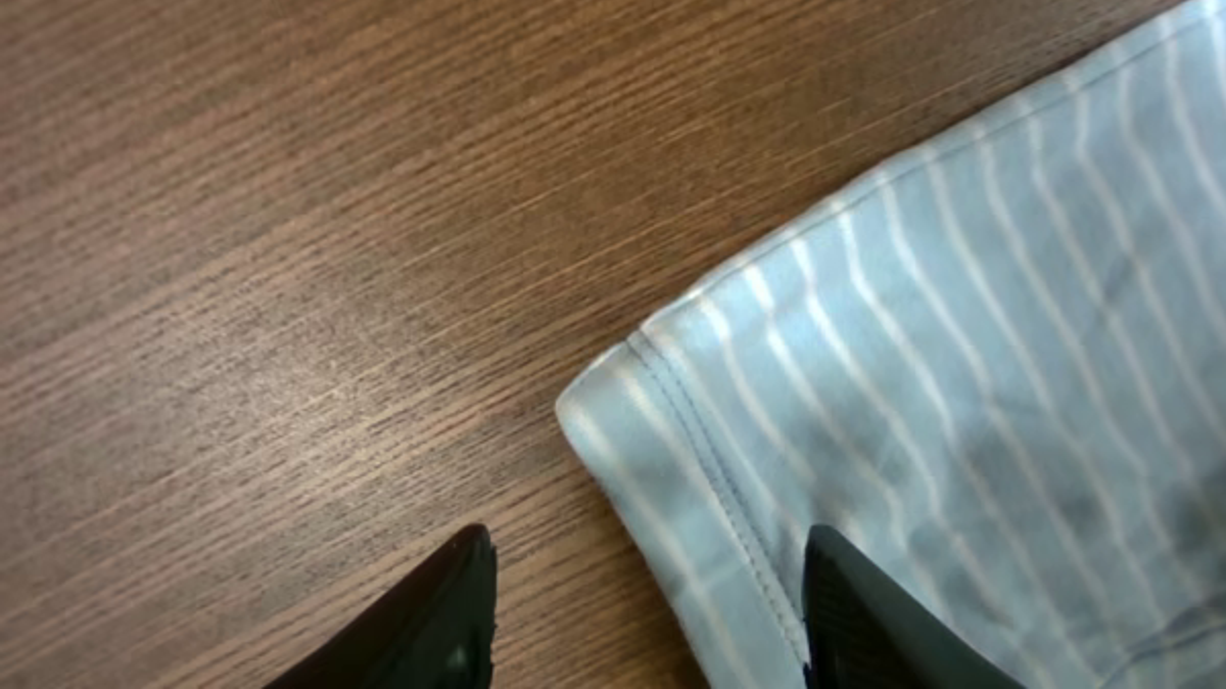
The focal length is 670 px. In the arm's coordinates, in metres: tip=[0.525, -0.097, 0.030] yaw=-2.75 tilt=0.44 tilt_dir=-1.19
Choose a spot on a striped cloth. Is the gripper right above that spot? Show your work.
Striped cloth: pixel (983, 373)
Going straight down, the gripper lands at: (649, 496)
Error right in the image ≈ 0.067 m
Error up in the image ≈ 0.023 m
Image right, in the arm's axes = (cos(yaw), sin(yaw)) = (cos(-2.75), sin(-2.75)) = (-0.924, -0.382)
Image up, in the arm's axes = (-sin(yaw), cos(yaw)) = (0.382, -0.924)
Move = error right × image right + error up × image up = 0.067 × (-0.924, -0.382) + 0.023 × (0.382, -0.924) = (-0.053, -0.047) m
Target = tip + move = (0.525, -0.097) + (-0.053, -0.047) = (0.472, -0.144) m
Length of the move = √((-0.053)² + (-0.047)²) = 0.071 m
Lined up (within 0.02 m)? 0.071 ≥ 0.02, so no
